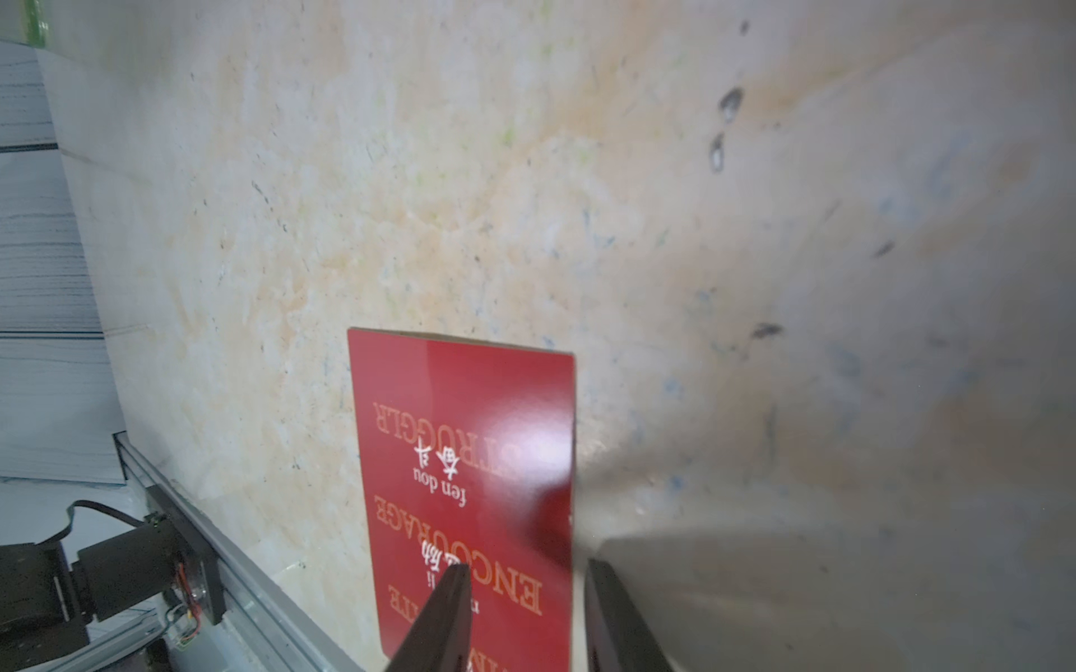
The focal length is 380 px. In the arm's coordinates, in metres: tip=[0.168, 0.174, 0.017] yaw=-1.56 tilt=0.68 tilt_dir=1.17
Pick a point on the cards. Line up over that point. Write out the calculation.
Cards: at (467, 453)
Where the gripper would land: (548, 555)
Gap right in the picture ≈ -0.029 m
Gap up in the picture ≈ 0.019 m
Picture right, in the arm's axes = (cos(yaw), sin(yaw)) = (cos(-1.56), sin(-1.56)) = (0.011, -1.000)
Picture up, in the arm's axes = (-sin(yaw), cos(yaw)) = (1.000, 0.011)
Move = gap right * picture right + gap up * picture up = -0.029 * (0.011, -1.000) + 0.019 * (1.000, 0.011) = (0.019, 0.029) m
New position = tip + move = (0.168, 0.174) + (0.019, 0.029) = (0.187, 0.203) m
Distance to move = sqrt(0.019^2 + 0.029^2) = 0.035 m
Lined up already (within 0.02 m)? 0.035 >= 0.02, so no
